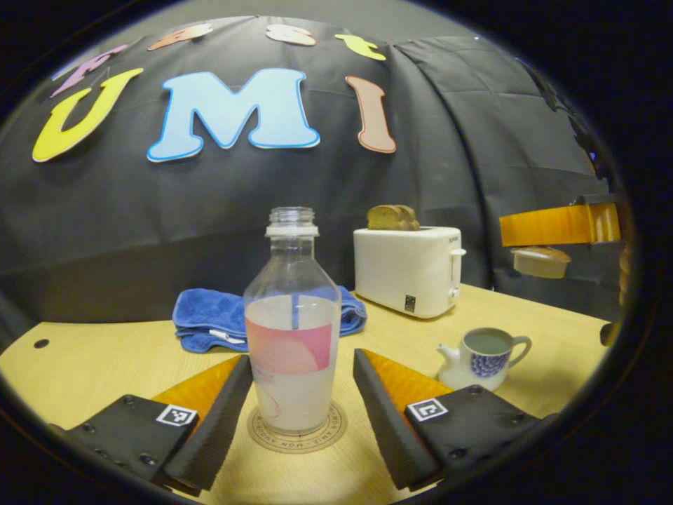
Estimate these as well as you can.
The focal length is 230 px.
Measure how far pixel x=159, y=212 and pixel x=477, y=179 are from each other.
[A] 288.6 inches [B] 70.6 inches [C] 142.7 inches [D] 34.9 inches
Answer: D
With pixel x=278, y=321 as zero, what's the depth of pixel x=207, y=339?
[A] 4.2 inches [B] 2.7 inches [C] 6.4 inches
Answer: C
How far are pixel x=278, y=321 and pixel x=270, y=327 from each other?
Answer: 0.3 inches.
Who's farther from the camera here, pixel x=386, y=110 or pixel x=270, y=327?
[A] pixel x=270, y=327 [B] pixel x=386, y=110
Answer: B
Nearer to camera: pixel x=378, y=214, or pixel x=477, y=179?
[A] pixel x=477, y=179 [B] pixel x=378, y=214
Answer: B
